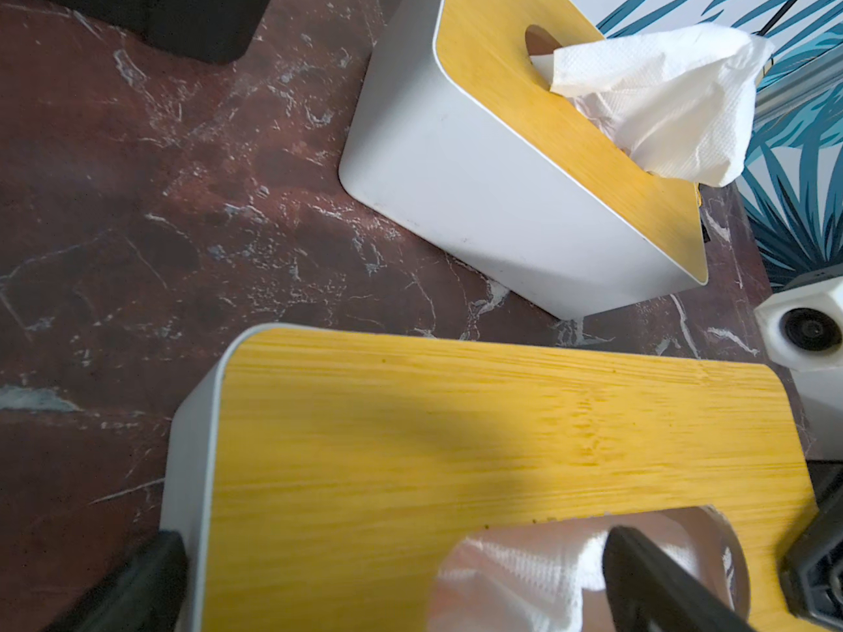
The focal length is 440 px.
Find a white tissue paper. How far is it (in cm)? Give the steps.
Pixel: (662, 90)
Opposite edges: (531, 59), (753, 117)
Size in pixels = sqrt((753 - 531)**2 + (117 - 59)**2) = 229 px
True size ~ 10.4 cm
Depth = focal length * true size / size in pixels = 440 * 10.4 / 229 = 20.0 cm
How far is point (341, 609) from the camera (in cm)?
9.1
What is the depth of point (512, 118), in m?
0.188
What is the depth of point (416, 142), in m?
0.202
